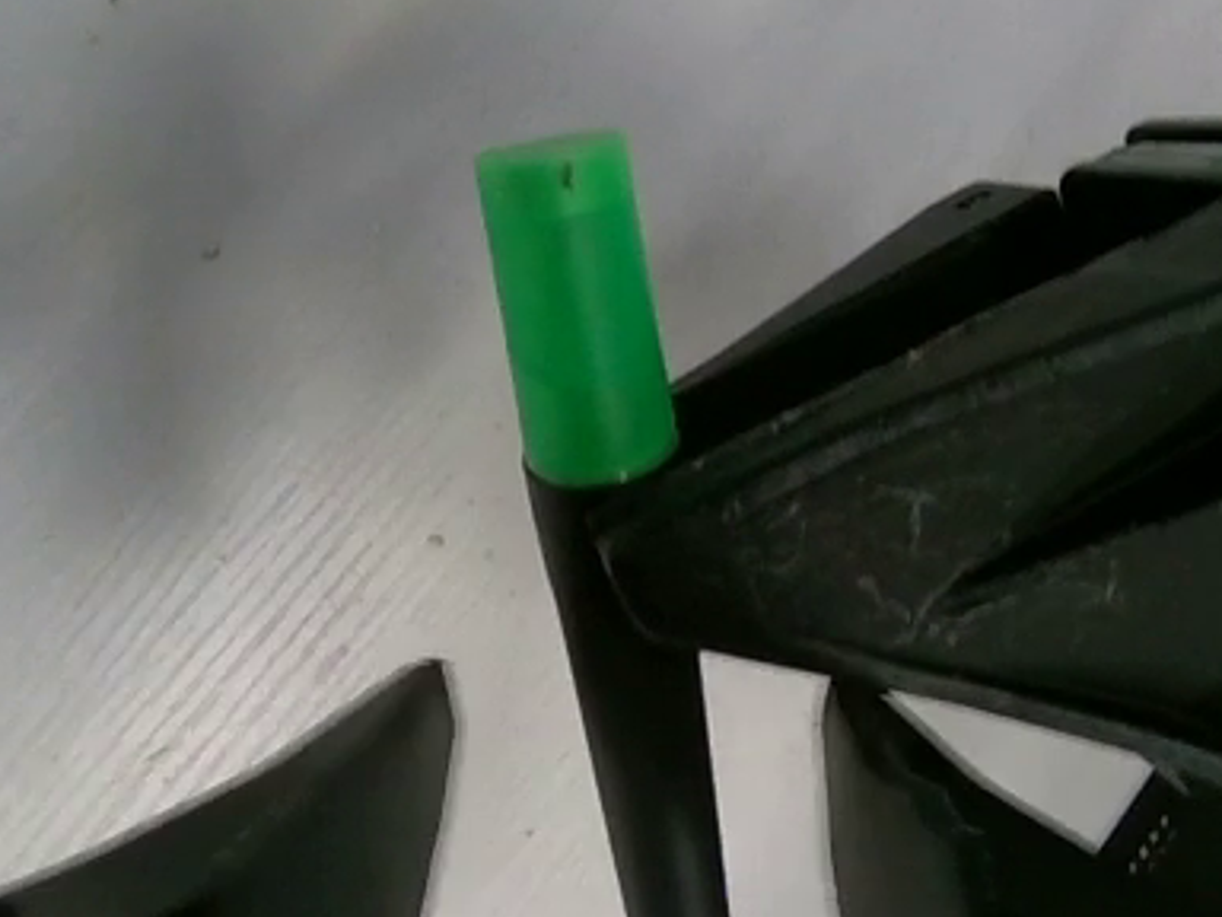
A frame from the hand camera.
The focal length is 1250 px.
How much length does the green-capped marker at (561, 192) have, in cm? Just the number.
3.3
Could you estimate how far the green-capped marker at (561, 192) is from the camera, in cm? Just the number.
11.2
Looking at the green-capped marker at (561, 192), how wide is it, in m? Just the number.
0.014
